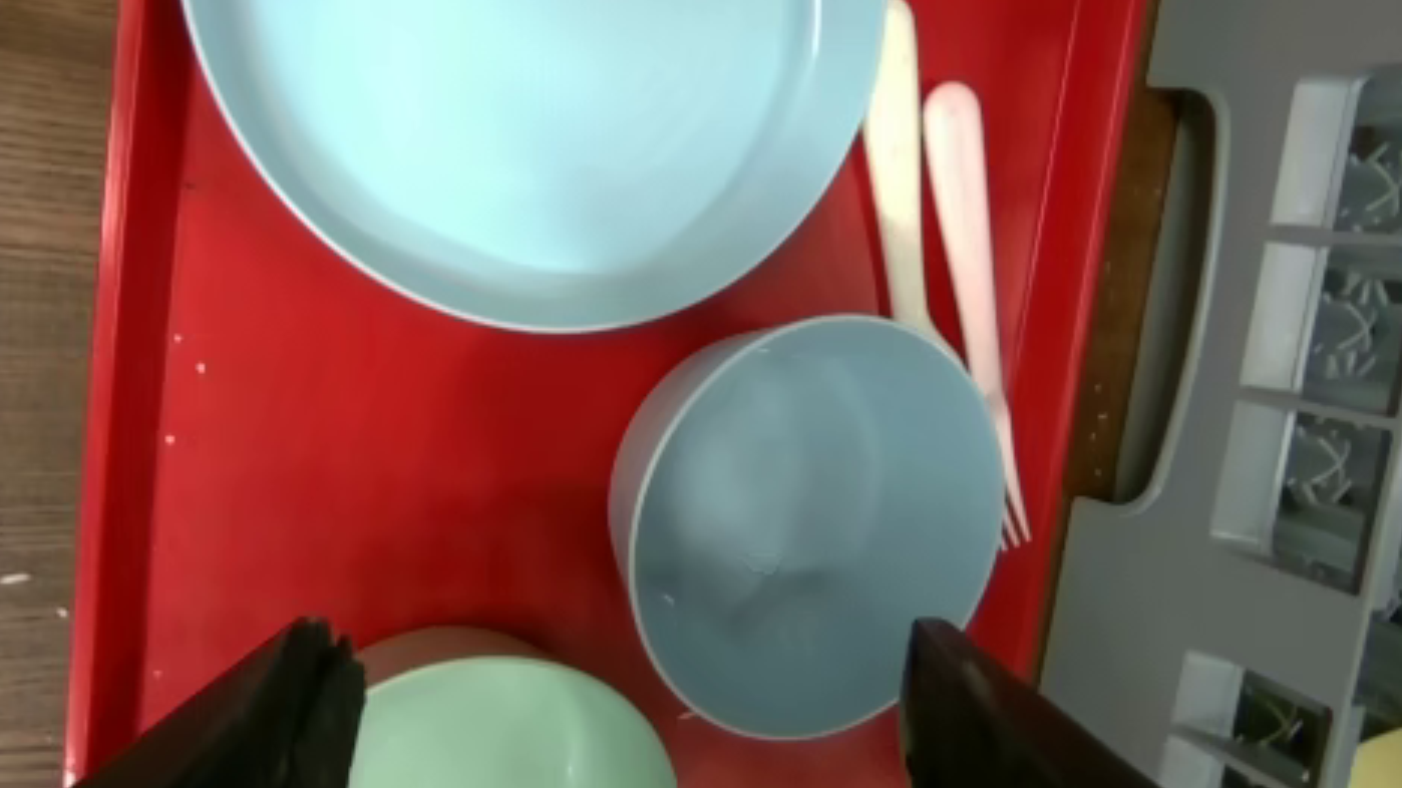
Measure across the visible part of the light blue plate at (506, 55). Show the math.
True span ≈ 17.9 cm
Opposite edges: (200, 55), (873, 55)
Span in pixels = 873 - 200 = 673 px
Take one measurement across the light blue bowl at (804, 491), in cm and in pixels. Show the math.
True span ≈ 11.3 cm
Opposite edges: (624, 575), (1000, 481)
Span in pixels = √((1000 - 624)² + (575 - 481)²) = 388 px
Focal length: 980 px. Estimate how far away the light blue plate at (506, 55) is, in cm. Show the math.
Depth = focal length × true span / span in pixels = 980 × 17.9 / 673 = 26.1 cm
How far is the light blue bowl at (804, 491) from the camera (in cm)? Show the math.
Depth = focal length × true span / span in pixels = 980 × 11.3 / 388 = 28.5 cm
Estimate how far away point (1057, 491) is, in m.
0.34
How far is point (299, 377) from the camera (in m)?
0.25
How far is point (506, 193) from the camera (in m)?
0.26
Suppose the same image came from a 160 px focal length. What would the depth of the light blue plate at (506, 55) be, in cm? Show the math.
Depth = focal length × true span / span in pixels = 160 × 17.9 / 673 = 4.3 cm
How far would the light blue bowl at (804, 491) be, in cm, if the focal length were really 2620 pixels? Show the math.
Depth = focal length × true span / span in pixels = 2620 × 11.3 / 388 = 76.3 cm
